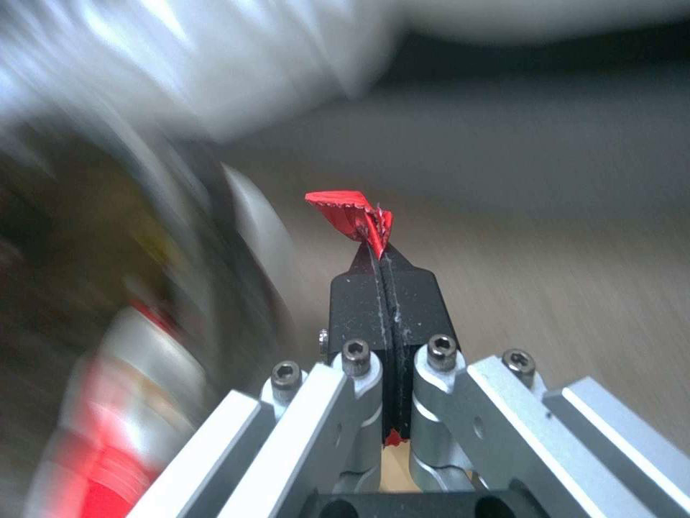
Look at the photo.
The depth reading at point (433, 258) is 0.49 m.
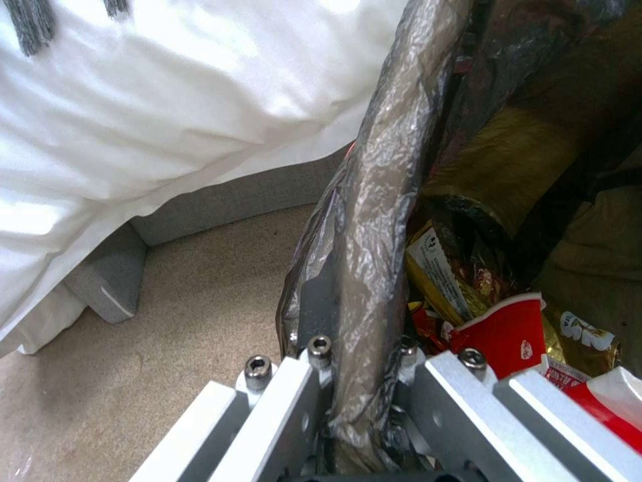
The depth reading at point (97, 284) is 0.59 m.
